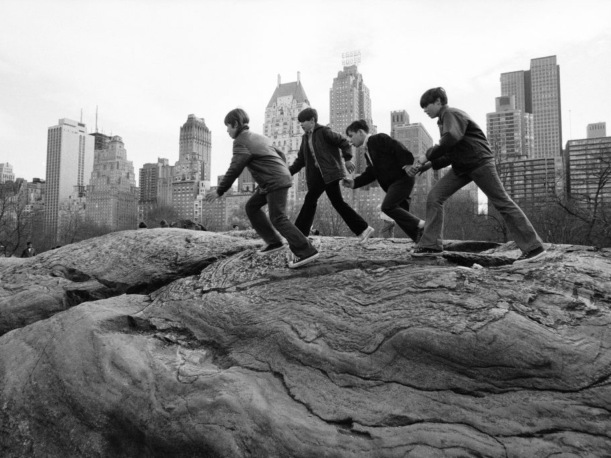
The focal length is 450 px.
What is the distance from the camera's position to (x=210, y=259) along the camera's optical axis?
731 centimetres

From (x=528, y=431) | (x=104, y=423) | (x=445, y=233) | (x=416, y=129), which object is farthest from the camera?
(x=416, y=129)

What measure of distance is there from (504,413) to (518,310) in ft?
3.58

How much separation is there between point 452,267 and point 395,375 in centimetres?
173

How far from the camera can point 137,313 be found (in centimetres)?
583

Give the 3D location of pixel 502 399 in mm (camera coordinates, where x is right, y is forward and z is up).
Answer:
(1821, 4210, -1572)

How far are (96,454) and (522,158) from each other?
202ft

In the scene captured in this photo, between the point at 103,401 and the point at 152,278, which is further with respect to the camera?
the point at 152,278

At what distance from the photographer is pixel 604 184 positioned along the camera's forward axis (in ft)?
74.6

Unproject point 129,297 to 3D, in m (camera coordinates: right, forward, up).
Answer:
(-2.50, 6.34, -0.97)

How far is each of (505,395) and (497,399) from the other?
0.09m

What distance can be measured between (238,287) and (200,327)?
725 mm

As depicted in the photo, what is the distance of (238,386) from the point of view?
4.65 m

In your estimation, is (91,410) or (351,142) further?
(351,142)

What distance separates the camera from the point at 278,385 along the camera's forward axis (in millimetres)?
4733

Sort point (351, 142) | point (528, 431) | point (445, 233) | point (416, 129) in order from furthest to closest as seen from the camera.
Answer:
point (416, 129) > point (445, 233) > point (351, 142) > point (528, 431)

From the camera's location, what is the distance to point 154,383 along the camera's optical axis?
4817mm

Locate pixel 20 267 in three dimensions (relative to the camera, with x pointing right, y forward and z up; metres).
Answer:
(-4.99, 7.79, -0.68)

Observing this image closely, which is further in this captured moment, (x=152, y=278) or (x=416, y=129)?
(x=416, y=129)

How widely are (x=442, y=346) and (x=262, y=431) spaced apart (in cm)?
195

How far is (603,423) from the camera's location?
12.7 feet

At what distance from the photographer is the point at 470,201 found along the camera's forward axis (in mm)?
47277

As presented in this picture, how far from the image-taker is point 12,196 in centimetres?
4783
